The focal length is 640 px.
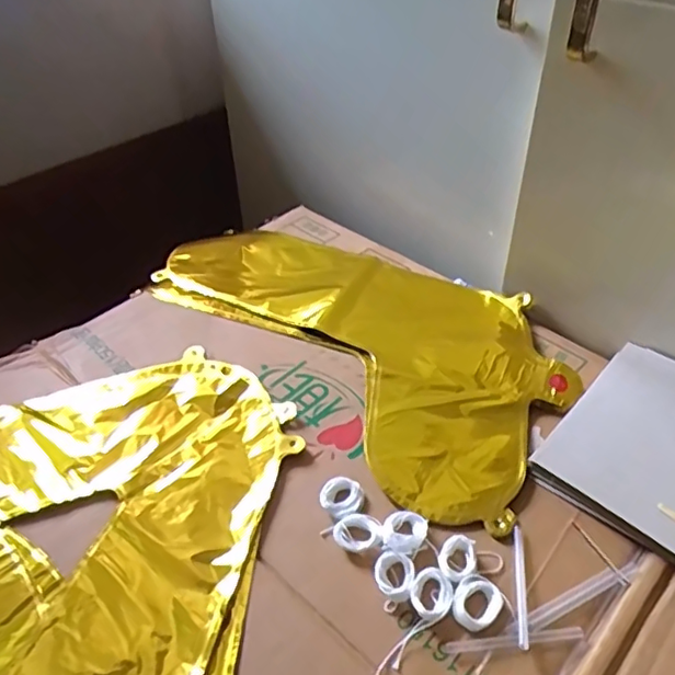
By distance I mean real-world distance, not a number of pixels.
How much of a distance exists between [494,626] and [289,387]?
23.6 centimetres

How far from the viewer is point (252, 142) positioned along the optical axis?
40.98 inches

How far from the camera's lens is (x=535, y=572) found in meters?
0.399

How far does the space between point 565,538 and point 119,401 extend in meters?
0.349

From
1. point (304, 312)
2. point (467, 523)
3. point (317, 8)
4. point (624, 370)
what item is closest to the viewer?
point (467, 523)

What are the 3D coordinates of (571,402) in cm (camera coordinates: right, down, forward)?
(18.0, 5.0, 49.4)

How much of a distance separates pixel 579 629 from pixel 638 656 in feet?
0.107

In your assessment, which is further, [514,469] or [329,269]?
[329,269]

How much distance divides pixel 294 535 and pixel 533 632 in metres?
0.155

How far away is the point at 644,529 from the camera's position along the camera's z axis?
41.8cm

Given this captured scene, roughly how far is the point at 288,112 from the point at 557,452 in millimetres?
824

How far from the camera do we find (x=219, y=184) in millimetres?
1168

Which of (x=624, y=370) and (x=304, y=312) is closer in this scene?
(x=624, y=370)

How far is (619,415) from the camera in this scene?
47.7cm

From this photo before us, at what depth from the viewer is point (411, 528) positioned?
1.370 ft

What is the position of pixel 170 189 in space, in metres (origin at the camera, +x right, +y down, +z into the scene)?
(-0.285, -0.253, 1.097)

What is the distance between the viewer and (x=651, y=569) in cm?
40.1

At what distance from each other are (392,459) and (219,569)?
14.0cm

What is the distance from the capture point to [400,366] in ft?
1.747

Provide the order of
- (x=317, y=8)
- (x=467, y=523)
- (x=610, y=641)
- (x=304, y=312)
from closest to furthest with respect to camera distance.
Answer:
1. (x=610, y=641)
2. (x=467, y=523)
3. (x=304, y=312)
4. (x=317, y=8)

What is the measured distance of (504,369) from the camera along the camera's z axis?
0.520 metres

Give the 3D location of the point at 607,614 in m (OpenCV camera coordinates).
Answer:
(0.159, 0.163, 0.379)

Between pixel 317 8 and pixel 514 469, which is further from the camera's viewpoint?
pixel 317 8
